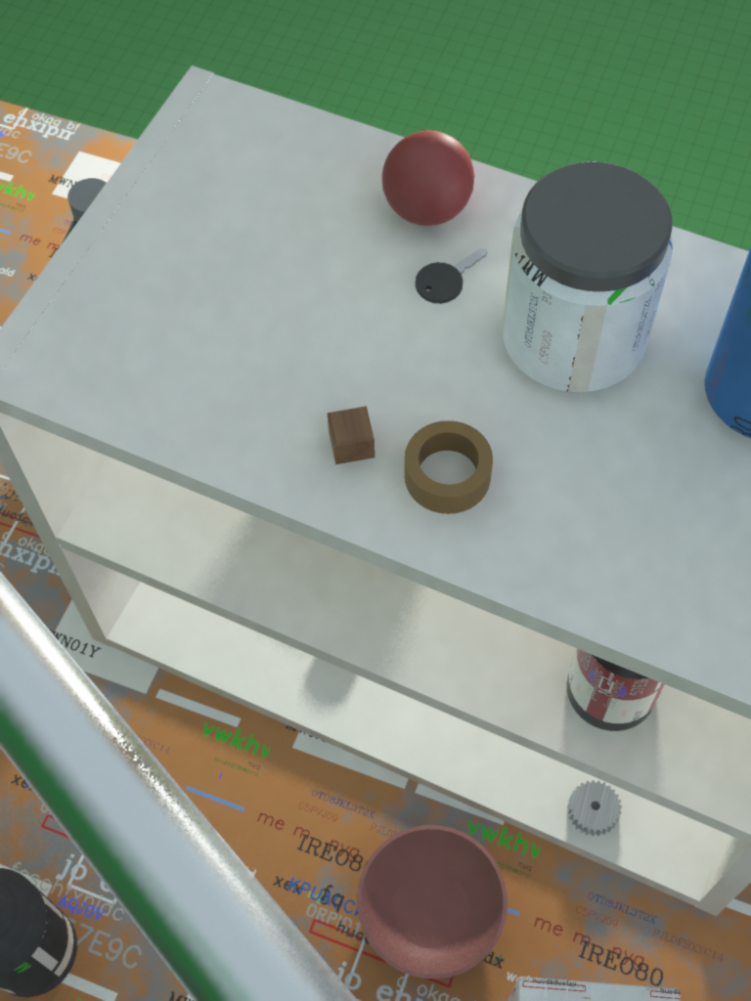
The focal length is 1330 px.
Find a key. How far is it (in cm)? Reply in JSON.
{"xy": [444, 279], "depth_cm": 78.3}
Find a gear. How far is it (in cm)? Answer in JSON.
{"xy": [597, 800], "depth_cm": 98.3}
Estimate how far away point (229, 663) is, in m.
1.054
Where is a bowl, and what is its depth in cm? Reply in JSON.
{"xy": [431, 901], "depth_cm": 97.4}
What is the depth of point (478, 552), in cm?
70.0
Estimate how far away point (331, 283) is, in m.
0.787
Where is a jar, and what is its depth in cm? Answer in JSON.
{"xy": [586, 276], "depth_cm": 65.7}
